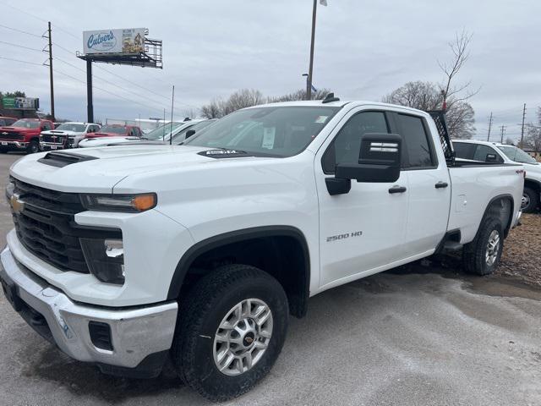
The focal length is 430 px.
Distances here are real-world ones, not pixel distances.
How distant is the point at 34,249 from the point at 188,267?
1.05m

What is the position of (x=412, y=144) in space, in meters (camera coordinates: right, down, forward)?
(1.39, -0.57, 4.21)

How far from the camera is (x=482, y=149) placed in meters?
10.6

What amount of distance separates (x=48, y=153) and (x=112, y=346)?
5.04 feet

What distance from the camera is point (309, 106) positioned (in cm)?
375

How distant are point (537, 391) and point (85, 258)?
304cm

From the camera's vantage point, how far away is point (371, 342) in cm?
357

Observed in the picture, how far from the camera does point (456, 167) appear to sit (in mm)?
4691

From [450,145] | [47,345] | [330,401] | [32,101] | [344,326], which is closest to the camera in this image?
[330,401]

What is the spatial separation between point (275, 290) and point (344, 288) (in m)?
2.20

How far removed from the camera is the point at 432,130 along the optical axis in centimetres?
449

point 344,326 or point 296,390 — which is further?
point 344,326

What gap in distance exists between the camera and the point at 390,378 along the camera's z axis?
120 inches

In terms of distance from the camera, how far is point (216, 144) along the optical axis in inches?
148

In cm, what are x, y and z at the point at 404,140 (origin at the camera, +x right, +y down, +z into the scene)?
(127, -59, 409)

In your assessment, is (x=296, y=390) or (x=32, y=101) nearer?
(x=296, y=390)

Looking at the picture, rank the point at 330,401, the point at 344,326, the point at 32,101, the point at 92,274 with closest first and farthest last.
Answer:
1. the point at 92,274
2. the point at 330,401
3. the point at 344,326
4. the point at 32,101

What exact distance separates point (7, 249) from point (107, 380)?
118 centimetres

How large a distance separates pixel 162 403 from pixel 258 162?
5.29 ft

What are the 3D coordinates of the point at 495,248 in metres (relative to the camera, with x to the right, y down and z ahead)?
(2.91, 0.58, 5.59)

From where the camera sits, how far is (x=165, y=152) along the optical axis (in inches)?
118

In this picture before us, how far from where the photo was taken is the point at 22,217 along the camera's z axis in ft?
9.05

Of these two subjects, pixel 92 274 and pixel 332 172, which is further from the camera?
pixel 332 172
